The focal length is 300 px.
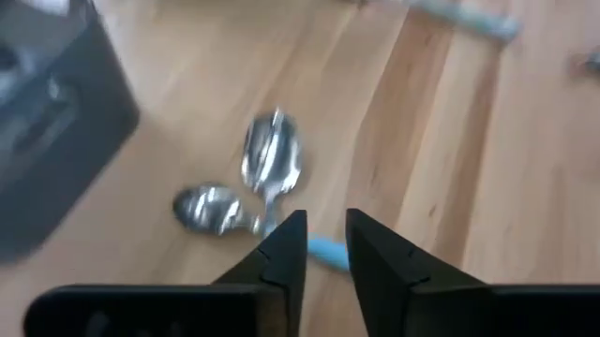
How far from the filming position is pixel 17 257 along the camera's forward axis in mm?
159

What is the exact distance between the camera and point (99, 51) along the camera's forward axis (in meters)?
0.150

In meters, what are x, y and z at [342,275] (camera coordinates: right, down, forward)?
(0.023, 0.059, 0.171)

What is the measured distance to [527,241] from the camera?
0.618ft

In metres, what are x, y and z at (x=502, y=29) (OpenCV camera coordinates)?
(0.174, -0.124, 0.261)

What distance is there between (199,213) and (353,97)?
0.446ft

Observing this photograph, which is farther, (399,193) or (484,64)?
(484,64)

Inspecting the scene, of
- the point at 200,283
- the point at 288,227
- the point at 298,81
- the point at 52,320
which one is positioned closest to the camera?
the point at 52,320

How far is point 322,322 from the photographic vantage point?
161 mm

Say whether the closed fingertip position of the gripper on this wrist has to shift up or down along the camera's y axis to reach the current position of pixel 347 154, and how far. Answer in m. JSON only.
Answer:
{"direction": "up", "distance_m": 0.030}

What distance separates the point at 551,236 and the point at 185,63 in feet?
0.913

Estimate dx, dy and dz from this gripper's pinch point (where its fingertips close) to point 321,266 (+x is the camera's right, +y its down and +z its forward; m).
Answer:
(0.001, 0.035, 0.063)

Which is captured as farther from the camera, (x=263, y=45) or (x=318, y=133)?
(x=263, y=45)

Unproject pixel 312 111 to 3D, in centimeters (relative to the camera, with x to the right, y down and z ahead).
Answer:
(0.8, -4.3, 21.8)

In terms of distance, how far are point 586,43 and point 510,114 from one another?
0.128 metres

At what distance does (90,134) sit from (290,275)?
15.9 cm

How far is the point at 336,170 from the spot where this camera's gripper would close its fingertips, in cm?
9.3

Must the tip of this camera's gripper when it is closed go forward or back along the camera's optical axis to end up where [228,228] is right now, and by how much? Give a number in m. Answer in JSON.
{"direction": "forward", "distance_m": 0.066}

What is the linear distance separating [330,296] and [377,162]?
9.1cm

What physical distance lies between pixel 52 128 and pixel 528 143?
0.964ft

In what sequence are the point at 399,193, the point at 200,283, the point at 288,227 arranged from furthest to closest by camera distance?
the point at 399,193, the point at 200,283, the point at 288,227

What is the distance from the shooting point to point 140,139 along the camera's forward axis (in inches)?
7.79

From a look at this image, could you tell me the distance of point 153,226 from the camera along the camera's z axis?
175mm

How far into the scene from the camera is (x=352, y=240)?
3.71 inches

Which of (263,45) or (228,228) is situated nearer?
(228,228)

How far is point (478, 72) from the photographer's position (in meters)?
0.247

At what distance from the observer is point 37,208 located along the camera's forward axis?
0.153m
